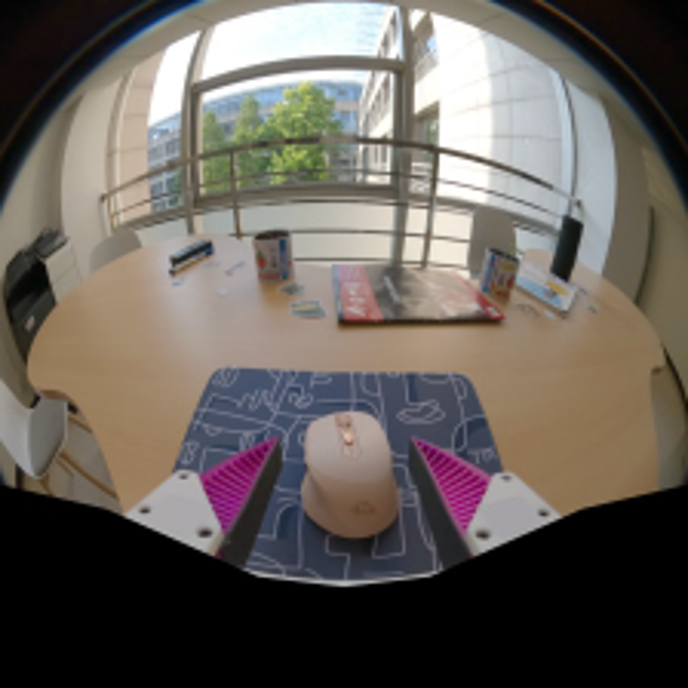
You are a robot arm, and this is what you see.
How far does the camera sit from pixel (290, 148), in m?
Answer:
~1.37 m
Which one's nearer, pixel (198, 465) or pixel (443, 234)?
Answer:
pixel (198, 465)
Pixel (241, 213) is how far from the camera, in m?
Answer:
~1.64 m
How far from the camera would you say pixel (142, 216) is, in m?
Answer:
~1.58 m
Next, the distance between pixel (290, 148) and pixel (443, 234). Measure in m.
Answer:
~1.21 m
